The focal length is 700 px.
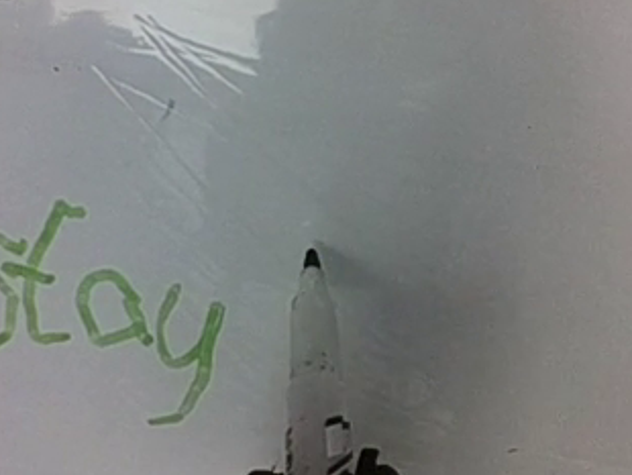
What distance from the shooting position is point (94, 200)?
14.1 cm

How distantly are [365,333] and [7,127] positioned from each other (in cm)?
8.8

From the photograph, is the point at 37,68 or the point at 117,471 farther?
the point at 117,471

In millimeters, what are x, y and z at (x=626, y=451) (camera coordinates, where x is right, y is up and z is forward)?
(80, -57, 165)

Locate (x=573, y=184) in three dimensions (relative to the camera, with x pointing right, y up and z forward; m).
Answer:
(0.054, 0.010, 0.139)

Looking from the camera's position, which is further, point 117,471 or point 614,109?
point 117,471

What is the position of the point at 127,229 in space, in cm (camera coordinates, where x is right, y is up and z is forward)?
(-3.9, 0.1, 14.3)

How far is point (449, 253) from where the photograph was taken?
145mm

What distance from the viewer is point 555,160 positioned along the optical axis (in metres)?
0.138

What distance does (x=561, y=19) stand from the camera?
0.415 feet

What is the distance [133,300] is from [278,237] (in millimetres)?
35

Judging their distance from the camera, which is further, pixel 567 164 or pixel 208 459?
pixel 208 459

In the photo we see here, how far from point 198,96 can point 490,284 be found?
0.238 ft

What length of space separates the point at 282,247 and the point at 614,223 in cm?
7.2

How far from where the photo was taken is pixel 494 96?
133mm

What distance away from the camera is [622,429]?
0.533ft

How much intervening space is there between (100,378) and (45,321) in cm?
1.8

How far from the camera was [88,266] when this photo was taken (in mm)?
146

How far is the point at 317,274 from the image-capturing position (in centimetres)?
14.4

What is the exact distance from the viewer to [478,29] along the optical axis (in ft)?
0.419

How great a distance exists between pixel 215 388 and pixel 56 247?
0.156ft
